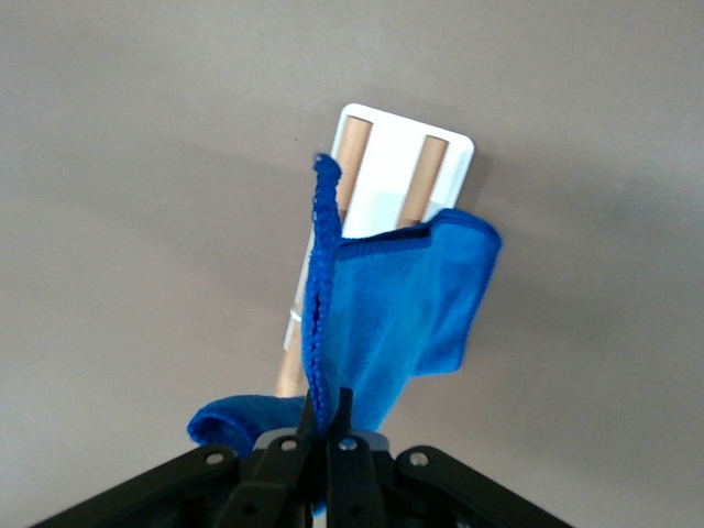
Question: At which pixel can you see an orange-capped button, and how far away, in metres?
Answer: There isn't an orange-capped button in this view.

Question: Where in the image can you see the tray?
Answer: (374, 210)

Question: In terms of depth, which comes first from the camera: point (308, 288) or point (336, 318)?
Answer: point (308, 288)

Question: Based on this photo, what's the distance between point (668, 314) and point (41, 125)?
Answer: 0.582 m

